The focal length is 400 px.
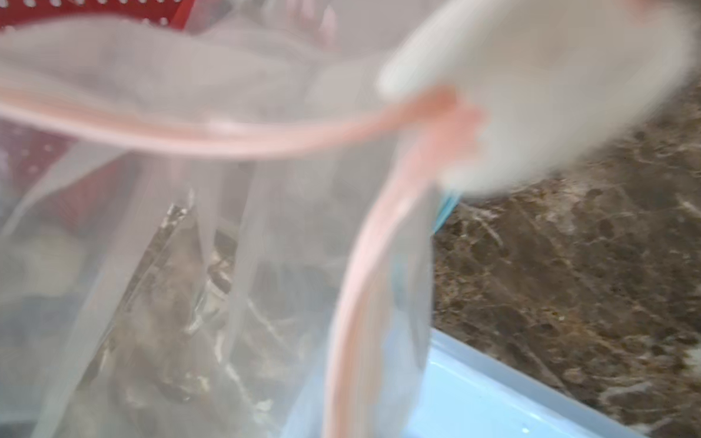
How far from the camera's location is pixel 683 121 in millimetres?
237

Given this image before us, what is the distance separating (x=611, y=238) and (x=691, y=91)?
3.57 inches

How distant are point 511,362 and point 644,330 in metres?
0.064

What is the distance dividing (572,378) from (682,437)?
4.8 centimetres

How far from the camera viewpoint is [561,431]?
20.2 centimetres

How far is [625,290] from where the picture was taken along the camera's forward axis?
0.217 metres

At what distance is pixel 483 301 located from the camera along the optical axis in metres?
0.237

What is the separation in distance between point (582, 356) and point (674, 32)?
0.188 m

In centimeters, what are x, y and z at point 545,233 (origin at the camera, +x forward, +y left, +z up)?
(23.9, -11.2, -0.9)

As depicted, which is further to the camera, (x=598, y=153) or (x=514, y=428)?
(x=598, y=153)

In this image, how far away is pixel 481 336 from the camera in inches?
9.10

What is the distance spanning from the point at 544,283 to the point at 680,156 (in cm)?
9.5

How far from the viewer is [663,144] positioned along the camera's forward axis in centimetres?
23.6

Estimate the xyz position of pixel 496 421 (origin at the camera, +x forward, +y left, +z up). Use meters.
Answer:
(0.212, -0.077, -0.102)

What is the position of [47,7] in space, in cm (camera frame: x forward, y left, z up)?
(28.9, 22.8, 14.7)

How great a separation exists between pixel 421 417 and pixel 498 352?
0.056 meters

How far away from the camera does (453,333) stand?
0.236 m

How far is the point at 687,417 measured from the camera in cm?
19.2

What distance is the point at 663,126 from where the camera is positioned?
239 millimetres
